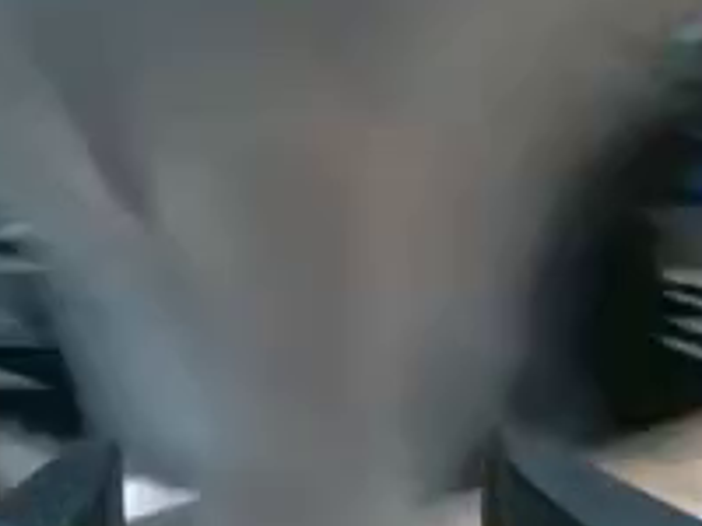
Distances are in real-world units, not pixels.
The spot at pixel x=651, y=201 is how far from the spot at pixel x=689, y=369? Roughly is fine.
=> 0.03 metres
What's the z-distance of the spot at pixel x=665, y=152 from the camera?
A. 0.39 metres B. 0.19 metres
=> B.
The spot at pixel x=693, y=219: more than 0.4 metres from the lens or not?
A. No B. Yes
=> A.
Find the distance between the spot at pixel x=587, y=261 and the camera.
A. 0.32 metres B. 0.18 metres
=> B.
